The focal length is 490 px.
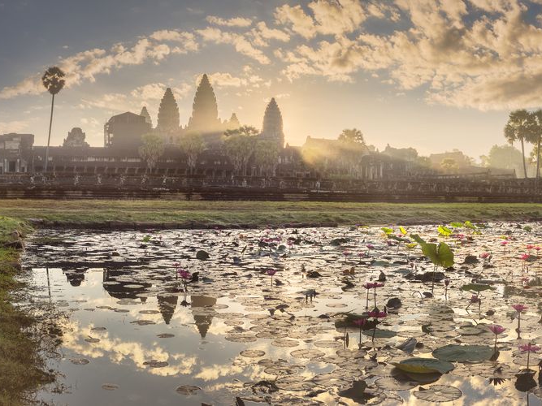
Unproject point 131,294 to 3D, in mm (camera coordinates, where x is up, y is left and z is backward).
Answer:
(-1191, 1820, -6384)

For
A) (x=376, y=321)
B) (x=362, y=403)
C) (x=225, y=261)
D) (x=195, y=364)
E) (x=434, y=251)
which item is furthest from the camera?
(x=225, y=261)

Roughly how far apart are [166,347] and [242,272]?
3.92 m

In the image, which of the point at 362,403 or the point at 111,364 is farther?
the point at 111,364

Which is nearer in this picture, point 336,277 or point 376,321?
point 376,321

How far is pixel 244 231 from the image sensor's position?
16.2 meters

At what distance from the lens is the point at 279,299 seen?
6.09m

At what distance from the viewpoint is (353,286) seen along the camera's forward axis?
6.89 metres

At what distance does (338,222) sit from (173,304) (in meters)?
15.2

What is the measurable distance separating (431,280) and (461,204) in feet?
104

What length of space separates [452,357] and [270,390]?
1.50m

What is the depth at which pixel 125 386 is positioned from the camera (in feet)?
11.2

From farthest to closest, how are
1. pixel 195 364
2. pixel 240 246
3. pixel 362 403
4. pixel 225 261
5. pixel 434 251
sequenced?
1. pixel 240 246
2. pixel 225 261
3. pixel 434 251
4. pixel 195 364
5. pixel 362 403

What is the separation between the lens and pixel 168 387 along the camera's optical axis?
3.38 metres

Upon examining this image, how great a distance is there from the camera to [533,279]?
294 inches

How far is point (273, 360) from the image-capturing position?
388cm

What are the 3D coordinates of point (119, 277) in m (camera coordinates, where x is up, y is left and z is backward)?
(-1.15, 2.34, -7.61)

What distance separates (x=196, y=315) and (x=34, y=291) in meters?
2.67

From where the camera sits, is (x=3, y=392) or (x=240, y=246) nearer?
(x=3, y=392)

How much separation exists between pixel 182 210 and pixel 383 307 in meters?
18.0

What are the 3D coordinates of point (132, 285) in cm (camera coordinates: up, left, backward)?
(-116, 195, -691)

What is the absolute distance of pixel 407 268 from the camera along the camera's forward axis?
8720 millimetres

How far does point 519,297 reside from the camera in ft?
20.3
